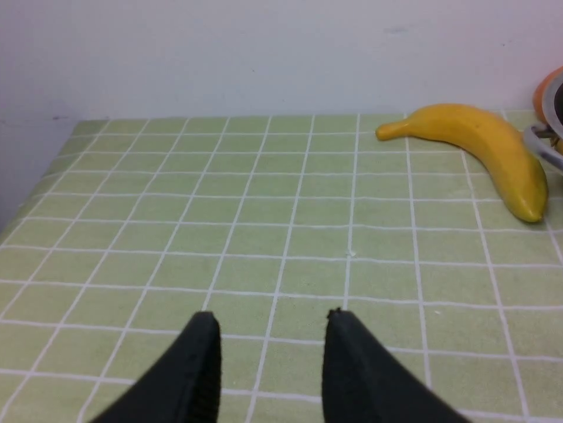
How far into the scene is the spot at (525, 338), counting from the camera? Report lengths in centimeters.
30.3 centimeters.
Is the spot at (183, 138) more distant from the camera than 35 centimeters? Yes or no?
Yes.
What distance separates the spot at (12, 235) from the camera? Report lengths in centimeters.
42.8 centimeters.
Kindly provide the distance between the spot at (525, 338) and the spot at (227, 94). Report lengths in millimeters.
372 millimeters.
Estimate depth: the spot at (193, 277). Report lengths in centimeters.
36.7 centimeters.
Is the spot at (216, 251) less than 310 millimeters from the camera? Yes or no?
No.
